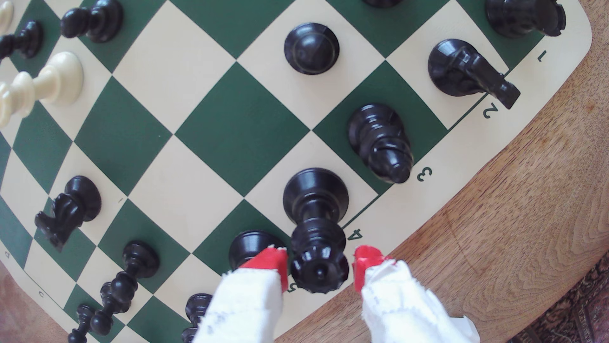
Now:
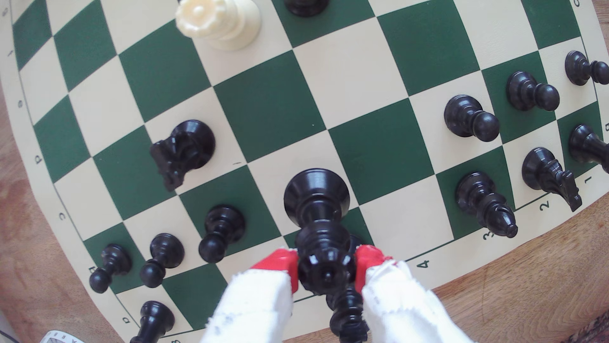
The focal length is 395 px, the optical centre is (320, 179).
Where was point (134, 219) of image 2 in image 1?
[82, 278]
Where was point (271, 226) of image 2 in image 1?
[177, 247]
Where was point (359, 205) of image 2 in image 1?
[243, 197]
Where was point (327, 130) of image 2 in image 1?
[174, 134]
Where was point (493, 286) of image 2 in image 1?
[468, 230]
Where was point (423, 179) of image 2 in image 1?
[300, 141]
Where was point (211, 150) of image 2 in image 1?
[98, 196]
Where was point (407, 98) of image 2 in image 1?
[236, 62]
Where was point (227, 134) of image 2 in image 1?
[101, 177]
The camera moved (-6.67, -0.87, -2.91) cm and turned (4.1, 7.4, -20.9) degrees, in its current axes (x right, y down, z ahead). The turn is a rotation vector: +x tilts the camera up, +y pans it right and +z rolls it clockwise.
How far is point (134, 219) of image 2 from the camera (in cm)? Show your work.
Same point in image 1: (82, 278)
Lens distortion: too large to triangulate
Depth by eye: about 17.2 cm
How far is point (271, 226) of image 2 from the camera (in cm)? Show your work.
Same point in image 1: (177, 247)
Lens distortion: too large to triangulate
Depth by eye: about 17.4 cm
